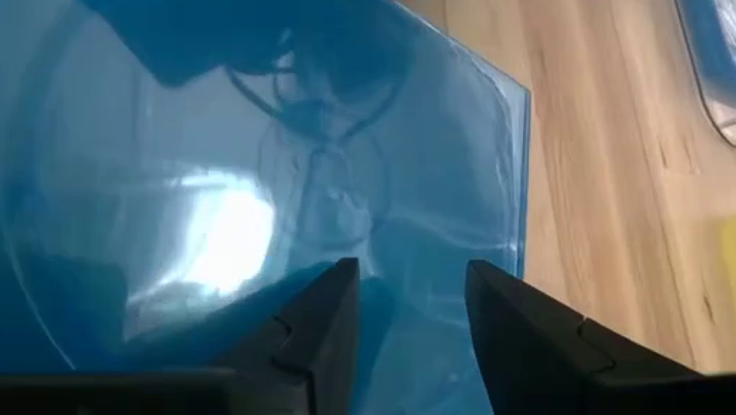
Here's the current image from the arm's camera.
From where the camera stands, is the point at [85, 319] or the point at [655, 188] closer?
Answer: point at [85, 319]
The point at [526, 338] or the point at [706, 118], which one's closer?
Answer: point at [526, 338]
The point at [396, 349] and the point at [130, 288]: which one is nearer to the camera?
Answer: point at [130, 288]
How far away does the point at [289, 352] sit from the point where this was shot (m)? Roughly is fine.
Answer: 0.06
